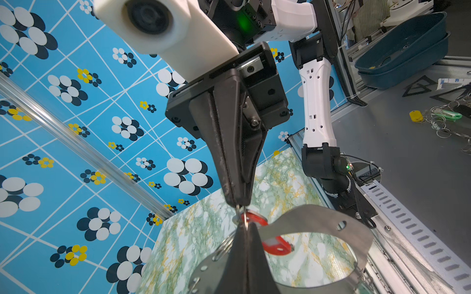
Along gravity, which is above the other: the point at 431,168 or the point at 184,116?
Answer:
the point at 184,116
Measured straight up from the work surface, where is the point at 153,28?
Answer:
about 0.442 m
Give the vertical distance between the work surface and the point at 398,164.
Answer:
about 0.000 m
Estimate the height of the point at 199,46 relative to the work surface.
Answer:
about 0.425 m
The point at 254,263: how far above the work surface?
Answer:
about 0.351 m
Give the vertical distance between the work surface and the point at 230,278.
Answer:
about 0.359 m
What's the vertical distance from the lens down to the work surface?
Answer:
about 0.413 m
